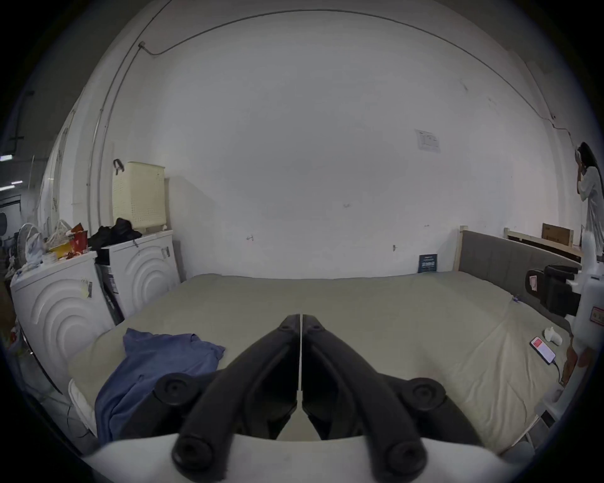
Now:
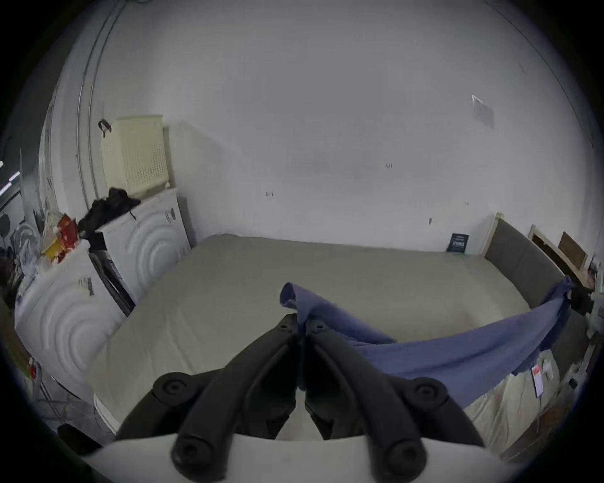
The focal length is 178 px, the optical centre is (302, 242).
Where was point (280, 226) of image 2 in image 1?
[259, 266]
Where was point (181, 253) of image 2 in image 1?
[172, 285]
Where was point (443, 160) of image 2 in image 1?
[394, 191]
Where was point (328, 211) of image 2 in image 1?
[300, 249]
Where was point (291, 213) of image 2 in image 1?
[269, 254]
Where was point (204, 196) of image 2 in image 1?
[195, 240]
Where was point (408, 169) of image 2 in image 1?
[364, 205]
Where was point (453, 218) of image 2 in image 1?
[416, 241]
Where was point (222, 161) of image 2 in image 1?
[212, 210]
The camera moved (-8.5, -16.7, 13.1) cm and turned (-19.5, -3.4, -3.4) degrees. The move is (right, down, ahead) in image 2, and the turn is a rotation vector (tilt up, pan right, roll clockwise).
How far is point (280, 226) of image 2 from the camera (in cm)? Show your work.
Same point in image 1: (259, 266)
Lens distortion: small
With the camera's turn undone = (259, 266) rotated by (19.5, 3.4, 3.4) degrees = (270, 203)
Disparity in y = 203 − 226 = -23 px
Pixels from centre = 203 − 242 = -39 px
Depth = (focal length × move down − pixels from centre × move ahead) / disparity = (178 × (-16.7) − (-39) × 13.1) / (-23) = (-2972.6 − (-510.9)) / (-23) = -2461.7 / (-23) = 107.0 cm
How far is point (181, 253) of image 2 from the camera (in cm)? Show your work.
Same point in image 1: (172, 285)
Lens distortion: too large to triangulate
Estimated depth ≈ 99.3 cm
